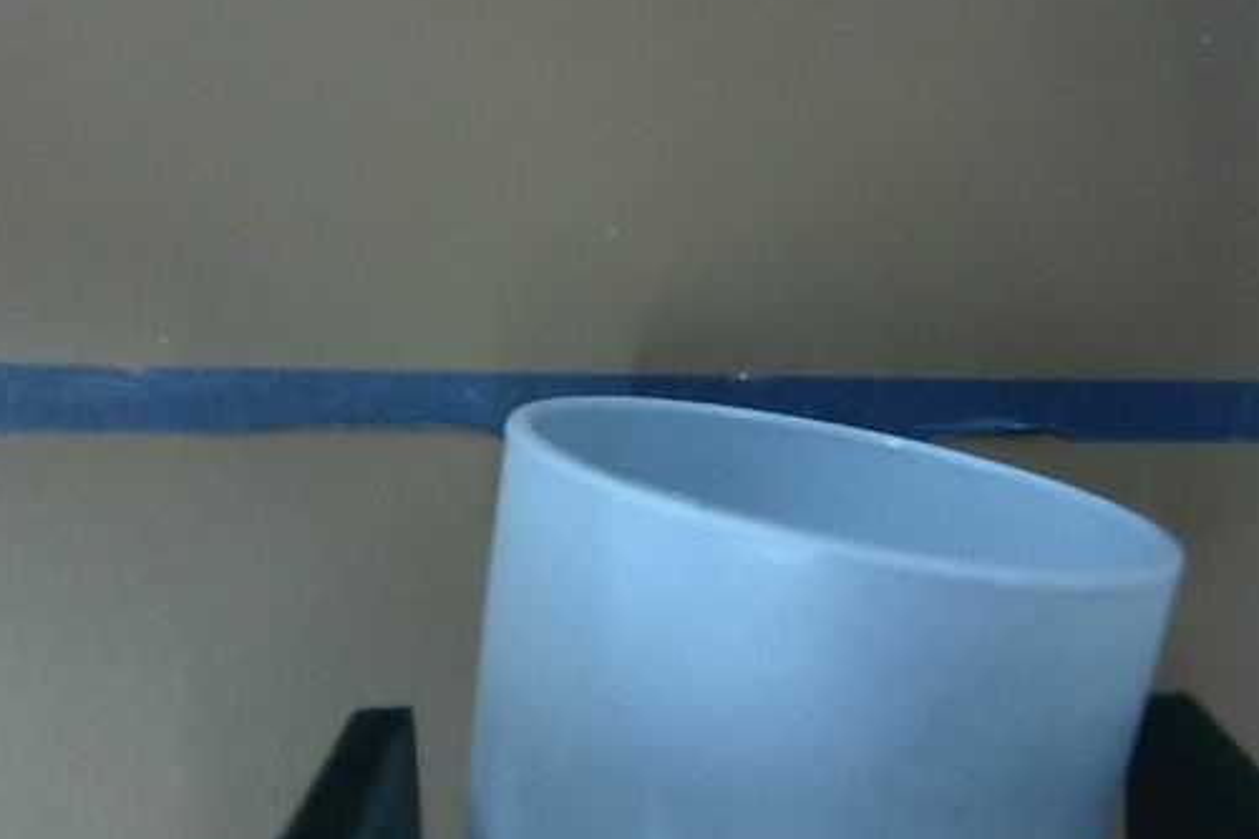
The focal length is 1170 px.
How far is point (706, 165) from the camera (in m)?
0.18
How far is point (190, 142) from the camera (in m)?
0.17
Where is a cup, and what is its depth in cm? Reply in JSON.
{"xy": [824, 706], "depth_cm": 11.2}
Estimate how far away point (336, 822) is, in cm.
11.8
